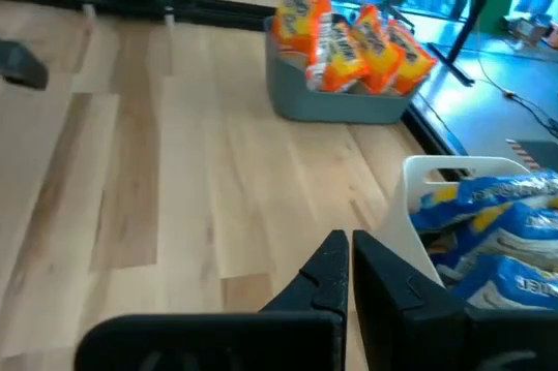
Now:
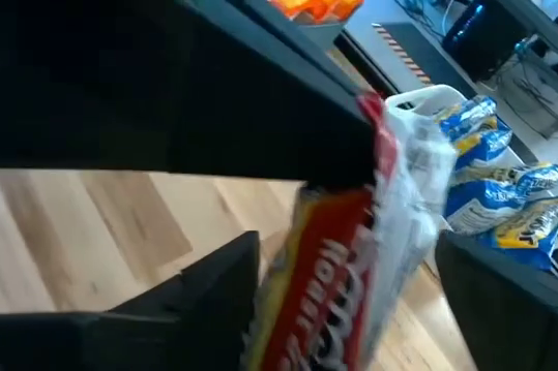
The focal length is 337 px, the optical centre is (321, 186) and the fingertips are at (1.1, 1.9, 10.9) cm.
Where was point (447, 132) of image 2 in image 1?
[469, 195]
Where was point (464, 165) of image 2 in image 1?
[488, 238]
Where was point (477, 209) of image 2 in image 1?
[493, 297]
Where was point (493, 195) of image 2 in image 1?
[517, 281]
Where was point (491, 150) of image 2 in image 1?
[536, 226]
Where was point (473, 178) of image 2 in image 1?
[490, 252]
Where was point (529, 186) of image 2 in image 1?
out of view
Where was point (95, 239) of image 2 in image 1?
[82, 230]
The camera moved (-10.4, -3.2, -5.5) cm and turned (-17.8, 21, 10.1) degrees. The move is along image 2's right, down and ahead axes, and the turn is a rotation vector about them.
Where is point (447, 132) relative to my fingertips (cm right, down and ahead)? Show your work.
Same point in image 1: (469, 195)
Lens distortion: small
With the camera's turn undone = (469, 195) rotated by (17.8, -21, -10.1) degrees = (330, 76)
Parallax in x = 330 − 447 = -117 px
Pixels from centre = 330 − 321 = 9 px
Depth = (focal length × move right − pixels from centre × move ahead) / parallax = (337 × (-10.4) − 9 × (-5.5)) / (-117) = (-3504.8 − (-49.5)) / (-117) = -3455.3 / (-117) = 29.5 cm
Right of the camera = (x − centre x) × depth / focal length = (447 − 321) × 29.5 / 337 = 11.0 cm
Down from the camera = (y − centre y) × depth / focal length = (132 − 186) × 29.5 / 337 = -4.7 cm
Offset = (right, down, depth) − fingertips = (11.0, -4.7, 29.5) − (1.1, 1.9, 10.9) = (9.9, -6.6, 18.6) cm
Between the fingers? no
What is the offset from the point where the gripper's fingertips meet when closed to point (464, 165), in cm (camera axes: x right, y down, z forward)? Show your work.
Same point in image 1: (488, 238)
Lens distortion: small
With the camera's turn undone = (488, 238) rotated by (17.8, -21, -10.1) degrees = (350, 115)
Parallax in x = 350 − 464 = -114 px
Pixels from centre = 350 − 321 = 29 px
Depth = (focal length × move right − pixels from centre × move ahead) / parallax = (337 × (-10.4) − 29 × (-5.5)) / (-114) = (-3504.8 − (-159.5)) / (-114) = -3345.3 / (-114) = 29.3 cm
Right of the camera = (x − centre x) × depth / focal length = (464 − 321) × 29.3 / 337 = 12.4 cm
Down from the camera = (y − centre y) × depth / focal length = (165 − 186) × 29.3 / 337 = -1.8 cm
Offset = (right, down, depth) − fingertips = (12.4, -1.8, 29.3) − (1.1, 1.9, 10.9) = (11.3, -3.7, 18.4) cm
Between the fingers? no
